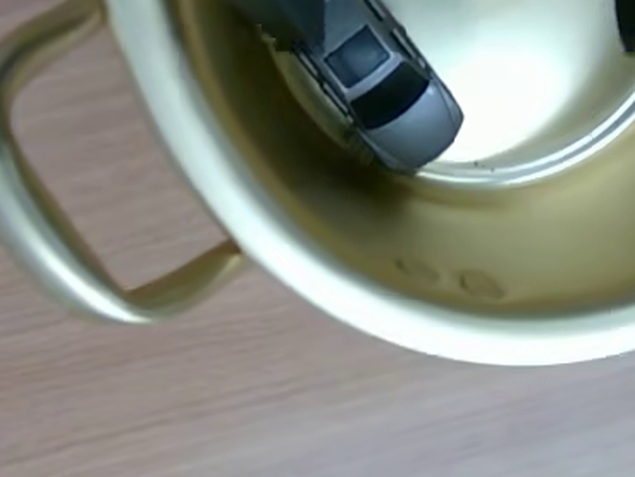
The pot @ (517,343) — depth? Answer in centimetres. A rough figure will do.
13
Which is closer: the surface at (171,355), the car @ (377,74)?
car @ (377,74)
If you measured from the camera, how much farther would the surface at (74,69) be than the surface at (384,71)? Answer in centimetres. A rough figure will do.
3
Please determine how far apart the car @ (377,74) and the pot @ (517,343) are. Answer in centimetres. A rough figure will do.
7
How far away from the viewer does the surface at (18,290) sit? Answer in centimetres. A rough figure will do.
21
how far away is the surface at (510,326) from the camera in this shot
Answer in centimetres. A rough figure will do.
13
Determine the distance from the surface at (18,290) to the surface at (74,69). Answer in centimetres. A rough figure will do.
7
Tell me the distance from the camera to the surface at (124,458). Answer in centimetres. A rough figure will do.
23
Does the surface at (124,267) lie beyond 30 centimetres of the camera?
No
